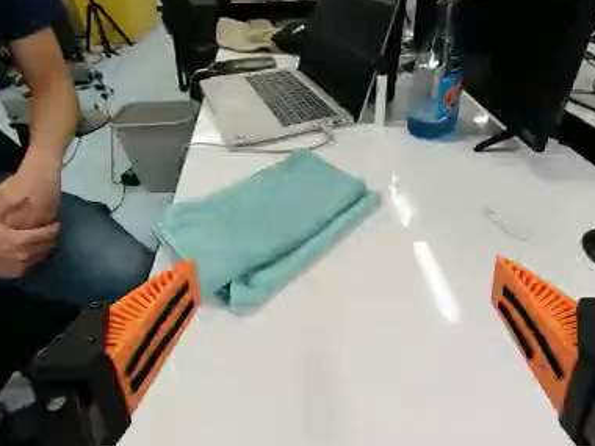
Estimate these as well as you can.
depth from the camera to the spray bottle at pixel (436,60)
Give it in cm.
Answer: roughly 52.2 centimetres
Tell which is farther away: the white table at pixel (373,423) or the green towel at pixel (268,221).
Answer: the green towel
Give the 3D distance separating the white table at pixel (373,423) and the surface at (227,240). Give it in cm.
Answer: roughly 21.7 centimetres
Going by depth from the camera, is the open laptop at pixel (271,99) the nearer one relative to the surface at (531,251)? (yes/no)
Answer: no
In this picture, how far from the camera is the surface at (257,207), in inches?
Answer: roughly 17.6 inches
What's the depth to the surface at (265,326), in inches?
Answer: roughly 13.7 inches
